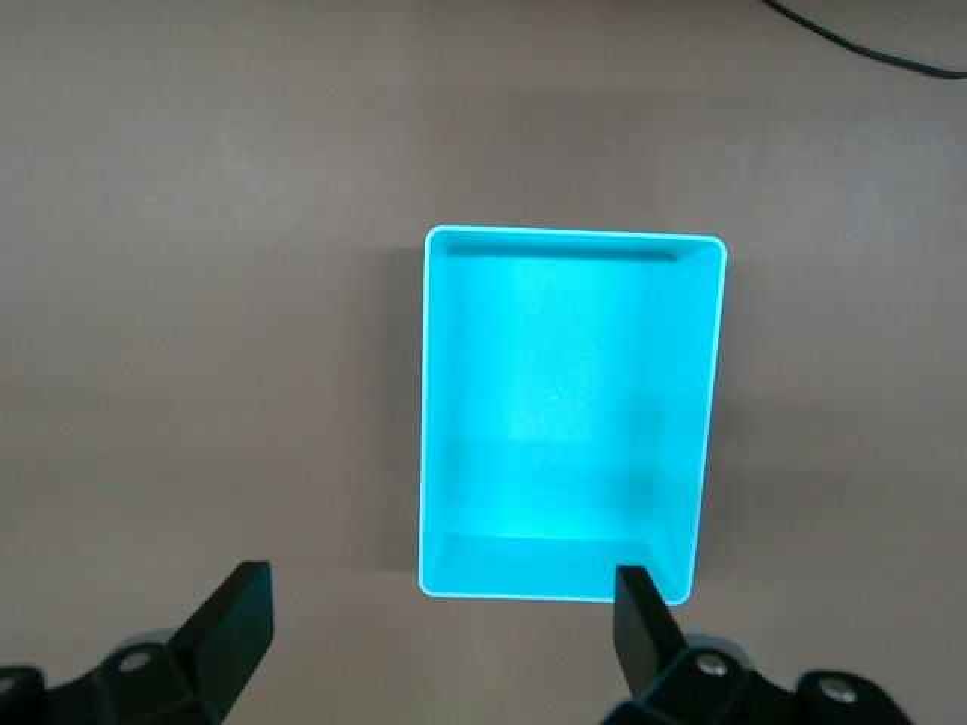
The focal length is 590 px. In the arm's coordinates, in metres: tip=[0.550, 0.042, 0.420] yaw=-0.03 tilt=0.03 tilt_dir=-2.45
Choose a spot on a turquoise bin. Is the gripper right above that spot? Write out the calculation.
Turquoise bin: pixel (571, 340)
Where the gripper would land: (482, 367)
Gap right in the picture ≈ 0.086 m
Gap up in the picture ≈ 0.026 m
Picture right, in the arm's axes = (cos(yaw), sin(yaw)) = (cos(-0.03), sin(-0.03)) = (1.000, -0.030)
Picture up, in the arm's axes = (-sin(yaw), cos(yaw)) = (0.030, 1.000)
Move = gap right × picture right + gap up × picture up = 0.086 × (1.000, -0.030) + 0.026 × (0.030, 1.000) = (0.087, 0.023) m
Target = tip + move = (0.550, 0.042) + (0.087, 0.023) = (0.637, 0.065) m
Distance to move = √(0.087² + 0.023²) = 0.090 m
Lined up (within 0.02 m)? 0.090 ≥ 0.02, so no
